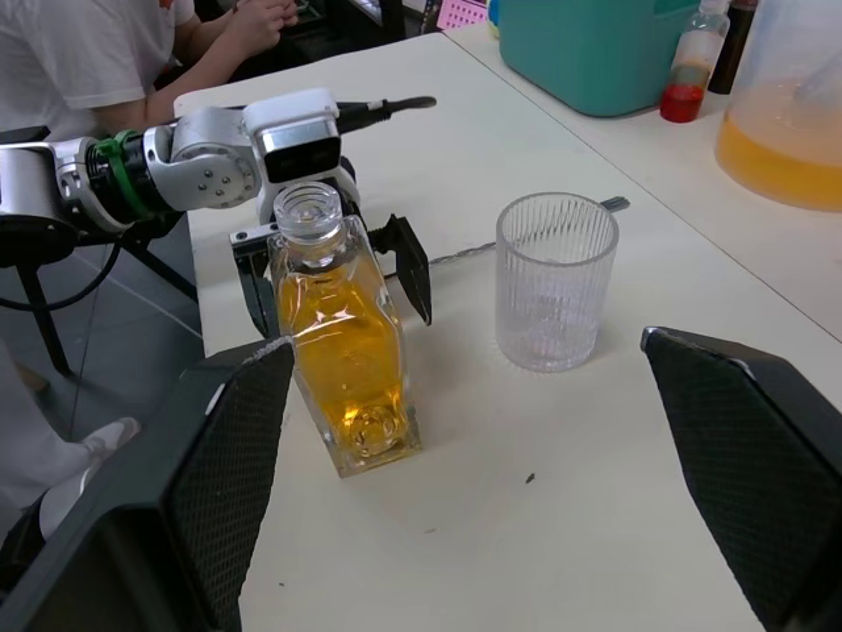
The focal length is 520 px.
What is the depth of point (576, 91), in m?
0.545
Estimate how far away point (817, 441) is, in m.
0.062
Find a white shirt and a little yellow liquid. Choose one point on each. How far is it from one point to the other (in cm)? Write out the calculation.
White shirt: at (74, 55), depth ~ 84.2 cm
Little yellow liquid: at (779, 148), depth ~ 41.6 cm
Gap in the image plane ~ 90.2 cm
Depth gap = 84.2 - 41.6 = 42.6 cm
Total distance = sqrt(gap in the image plane**2 + depth gap**2) = sqrt(90.2**2 + 42.6**2) = 99.8 cm
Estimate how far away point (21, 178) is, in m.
0.330
